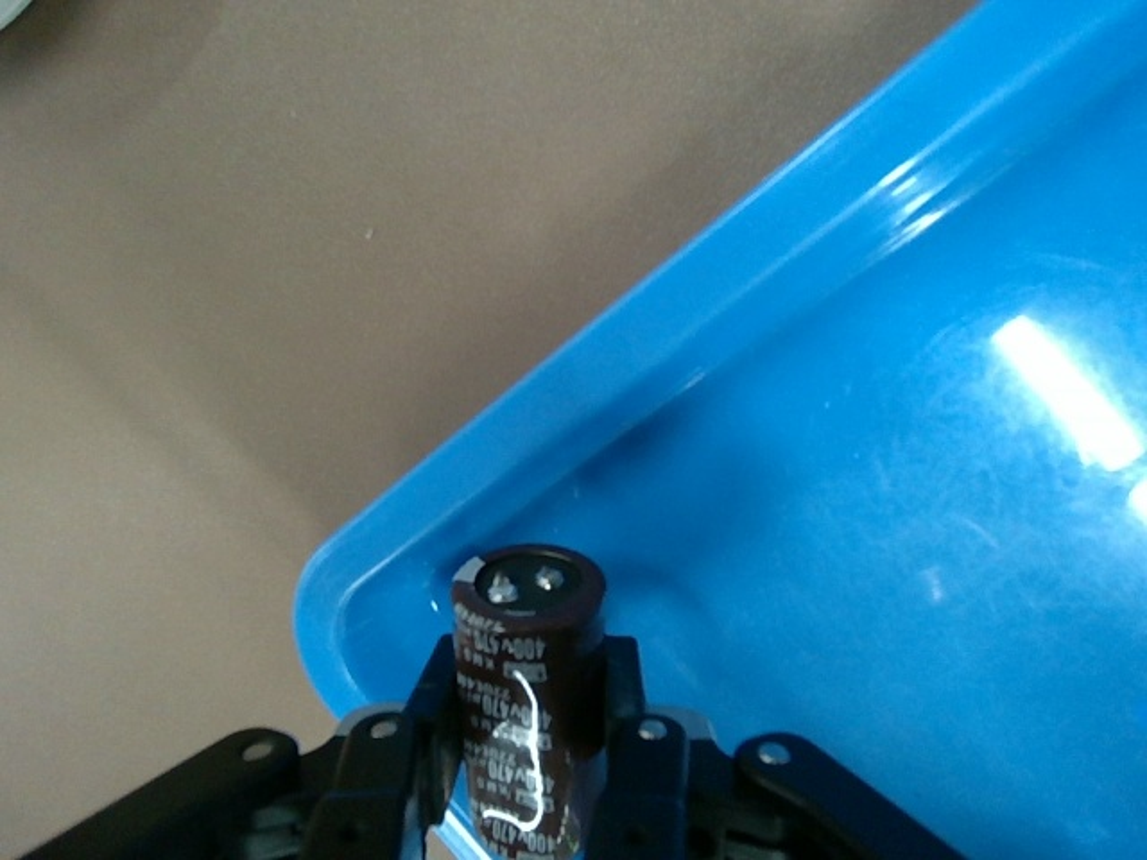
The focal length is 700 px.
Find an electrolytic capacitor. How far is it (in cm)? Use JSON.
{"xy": [527, 601], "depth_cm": 13.0}
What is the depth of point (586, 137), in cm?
14.6
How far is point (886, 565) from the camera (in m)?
0.154
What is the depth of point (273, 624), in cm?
21.6
